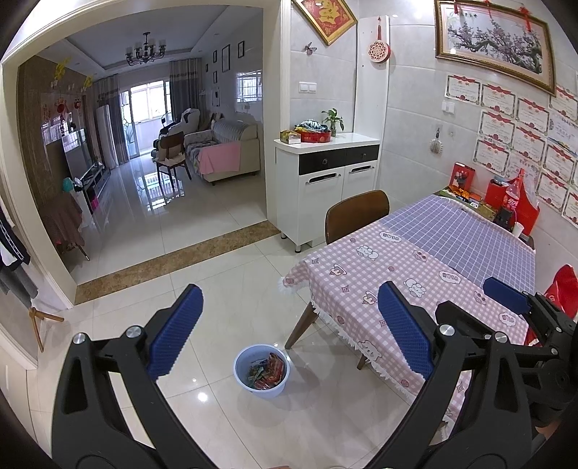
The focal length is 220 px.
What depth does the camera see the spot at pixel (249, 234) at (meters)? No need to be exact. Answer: 2.08 meters
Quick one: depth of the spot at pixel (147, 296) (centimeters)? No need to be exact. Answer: 136 centimeters
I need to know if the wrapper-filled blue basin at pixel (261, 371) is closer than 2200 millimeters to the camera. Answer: Yep
